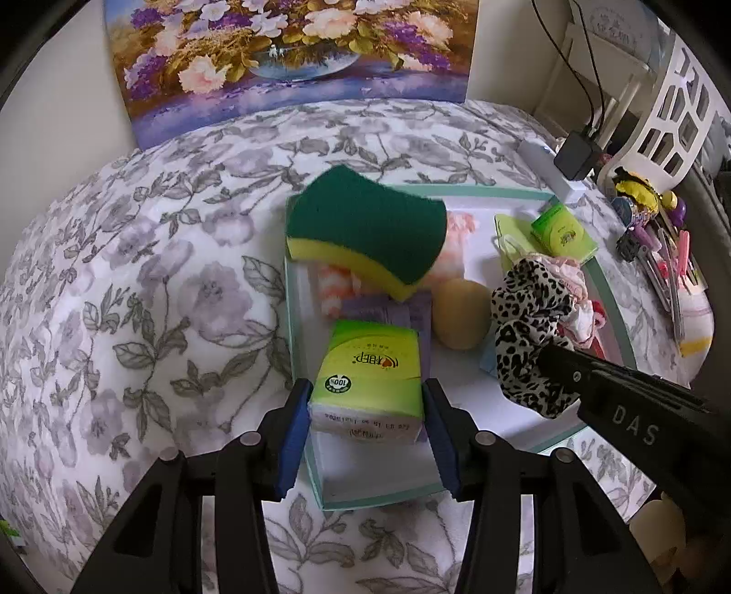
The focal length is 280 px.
the green tissue pack @ column 368, row 375 camera depth:
4.6 inches
the surface at column 124, row 294 camera range:
8.0 inches
farthest of the surface at column 291, row 312 and the surface at column 273, row 220:
the surface at column 273, row 220
proximity winner the surface at column 202, row 376 vs the surface at column 576, row 327:
the surface at column 576, row 327
camera range to the surface at column 529, row 162:
12.4 inches
